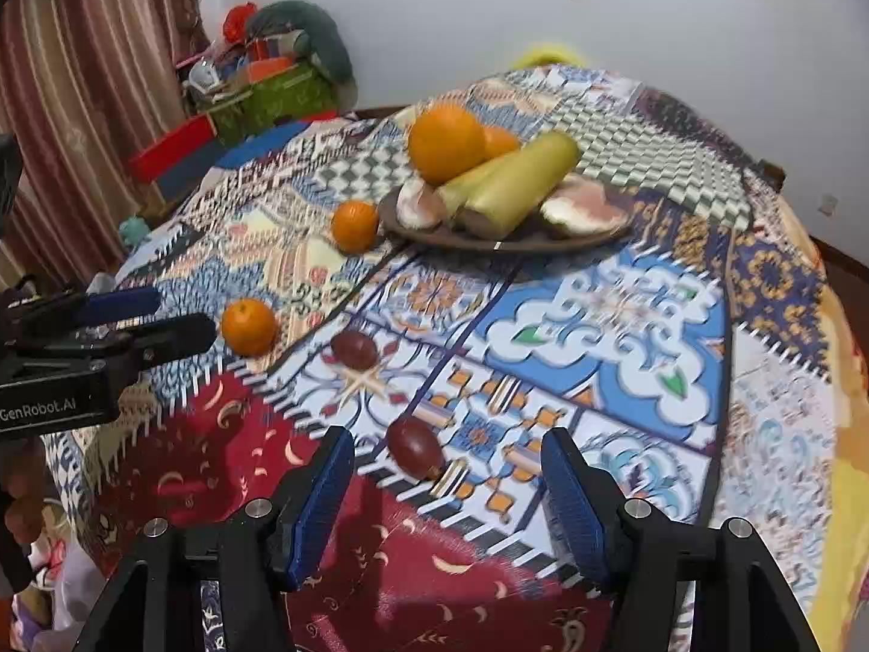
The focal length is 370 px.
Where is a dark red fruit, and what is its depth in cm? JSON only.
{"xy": [414, 446], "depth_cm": 14.1}
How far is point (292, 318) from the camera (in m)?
0.22
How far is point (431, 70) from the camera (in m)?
1.22
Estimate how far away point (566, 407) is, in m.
0.15
